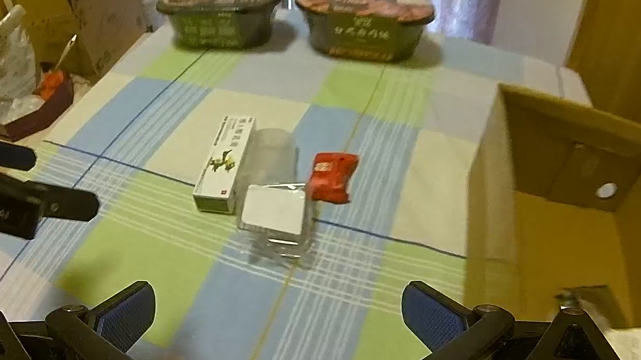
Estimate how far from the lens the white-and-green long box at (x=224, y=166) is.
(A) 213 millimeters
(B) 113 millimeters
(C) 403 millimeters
C
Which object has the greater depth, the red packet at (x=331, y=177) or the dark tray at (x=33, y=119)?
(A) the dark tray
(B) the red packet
A
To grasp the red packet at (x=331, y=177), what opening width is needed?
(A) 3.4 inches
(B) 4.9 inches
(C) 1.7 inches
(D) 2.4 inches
C
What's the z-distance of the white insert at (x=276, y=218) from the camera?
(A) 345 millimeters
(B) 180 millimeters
A
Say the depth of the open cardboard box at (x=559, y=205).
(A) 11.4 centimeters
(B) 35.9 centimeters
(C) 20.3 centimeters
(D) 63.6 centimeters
B
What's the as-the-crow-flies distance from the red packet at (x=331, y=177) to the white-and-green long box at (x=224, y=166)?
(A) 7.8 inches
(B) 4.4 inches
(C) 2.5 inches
B
